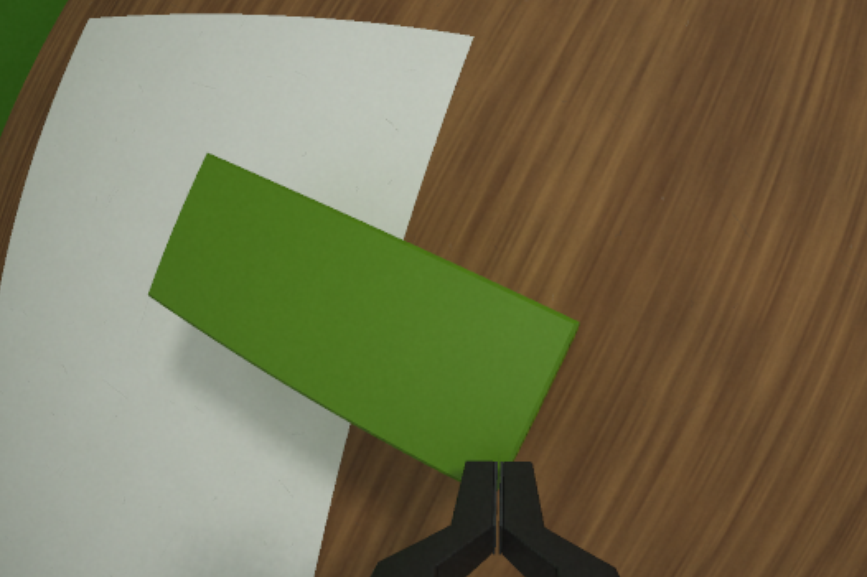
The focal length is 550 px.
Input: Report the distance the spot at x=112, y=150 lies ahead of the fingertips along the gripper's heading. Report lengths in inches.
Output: 6.0 inches
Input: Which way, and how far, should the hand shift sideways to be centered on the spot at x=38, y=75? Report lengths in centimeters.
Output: 31.4 centimeters to the left
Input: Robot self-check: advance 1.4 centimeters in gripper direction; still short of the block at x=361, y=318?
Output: Yes
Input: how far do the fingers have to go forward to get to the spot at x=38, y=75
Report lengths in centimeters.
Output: 20.4 centimeters
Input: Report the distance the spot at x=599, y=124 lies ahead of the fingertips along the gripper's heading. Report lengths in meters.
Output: 0.119 meters
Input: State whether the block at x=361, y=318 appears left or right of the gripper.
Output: Left
